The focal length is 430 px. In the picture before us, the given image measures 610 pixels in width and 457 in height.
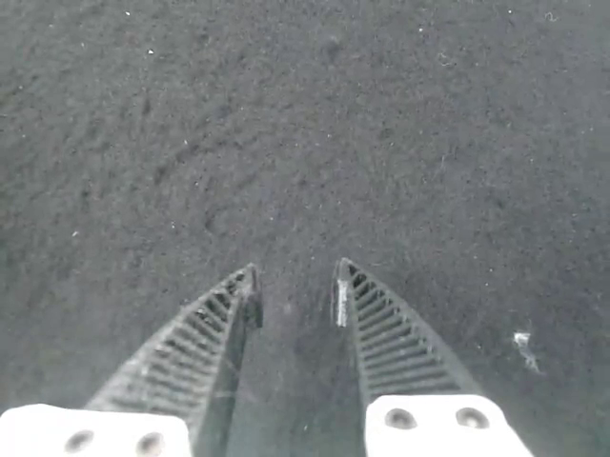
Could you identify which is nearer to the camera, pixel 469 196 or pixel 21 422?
pixel 21 422

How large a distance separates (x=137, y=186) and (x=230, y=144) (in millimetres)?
41

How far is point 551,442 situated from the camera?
0.154m

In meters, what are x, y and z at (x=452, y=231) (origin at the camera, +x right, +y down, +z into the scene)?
(0.061, 0.004, 0.174)

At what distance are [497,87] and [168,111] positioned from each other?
0.146 meters

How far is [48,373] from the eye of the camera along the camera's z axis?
150 millimetres

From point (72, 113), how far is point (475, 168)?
16.9 cm

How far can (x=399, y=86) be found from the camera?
193mm

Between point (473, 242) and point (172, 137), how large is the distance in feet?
0.426

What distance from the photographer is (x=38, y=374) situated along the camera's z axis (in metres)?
0.150

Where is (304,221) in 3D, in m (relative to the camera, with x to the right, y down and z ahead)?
(0.002, -0.001, 0.172)

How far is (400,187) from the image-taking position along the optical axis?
17.9 cm

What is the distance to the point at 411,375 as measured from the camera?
0.312 feet

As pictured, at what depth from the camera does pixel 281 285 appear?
0.164 metres

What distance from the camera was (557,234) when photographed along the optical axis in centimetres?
17.7

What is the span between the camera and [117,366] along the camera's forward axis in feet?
0.501

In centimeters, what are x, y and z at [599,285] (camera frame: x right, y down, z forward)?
(11.9, 2.5, 17.2)

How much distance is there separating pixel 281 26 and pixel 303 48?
15mm

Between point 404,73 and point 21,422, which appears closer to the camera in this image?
point 21,422

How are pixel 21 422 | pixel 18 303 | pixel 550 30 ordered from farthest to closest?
pixel 550 30 → pixel 18 303 → pixel 21 422

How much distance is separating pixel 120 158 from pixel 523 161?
16.8 centimetres

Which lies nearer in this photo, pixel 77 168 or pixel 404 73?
pixel 77 168

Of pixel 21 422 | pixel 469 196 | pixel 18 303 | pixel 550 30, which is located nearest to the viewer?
pixel 21 422
